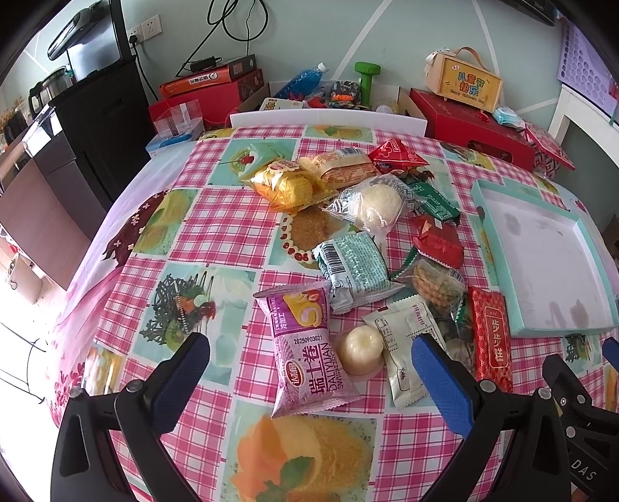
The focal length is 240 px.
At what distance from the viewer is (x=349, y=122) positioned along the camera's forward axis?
40.7 centimetres

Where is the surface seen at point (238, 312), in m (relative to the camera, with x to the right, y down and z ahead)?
(-0.064, 0.054, 0.204)

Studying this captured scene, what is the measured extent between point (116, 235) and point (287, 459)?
1.157 ft

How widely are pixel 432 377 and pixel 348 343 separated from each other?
3.13 inches

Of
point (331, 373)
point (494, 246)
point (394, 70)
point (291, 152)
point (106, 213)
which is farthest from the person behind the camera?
point (394, 70)

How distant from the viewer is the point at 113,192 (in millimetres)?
470

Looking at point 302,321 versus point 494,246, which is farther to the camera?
point 494,246

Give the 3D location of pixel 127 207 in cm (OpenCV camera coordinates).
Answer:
(-29.6, -7.6, 30.6)

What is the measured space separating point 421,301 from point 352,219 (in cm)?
10.0

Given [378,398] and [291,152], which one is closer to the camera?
[378,398]

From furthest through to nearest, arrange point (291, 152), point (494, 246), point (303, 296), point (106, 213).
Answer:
1. point (106, 213)
2. point (291, 152)
3. point (494, 246)
4. point (303, 296)

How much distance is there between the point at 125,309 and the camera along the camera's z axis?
0.205 metres

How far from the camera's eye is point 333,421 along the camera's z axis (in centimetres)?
14.6

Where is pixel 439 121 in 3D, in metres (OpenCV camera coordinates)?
(0.280, -0.286, 0.410)

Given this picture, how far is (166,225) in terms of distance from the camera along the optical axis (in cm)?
27.7

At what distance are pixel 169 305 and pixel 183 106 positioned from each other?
547mm

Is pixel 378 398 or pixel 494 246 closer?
pixel 378 398

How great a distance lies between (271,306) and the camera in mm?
171

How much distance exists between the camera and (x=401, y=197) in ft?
0.768

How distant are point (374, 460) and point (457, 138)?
58.0 centimetres

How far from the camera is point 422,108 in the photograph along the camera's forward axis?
0.480 metres

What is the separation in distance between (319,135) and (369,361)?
0.341 meters

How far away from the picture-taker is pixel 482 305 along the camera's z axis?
174mm
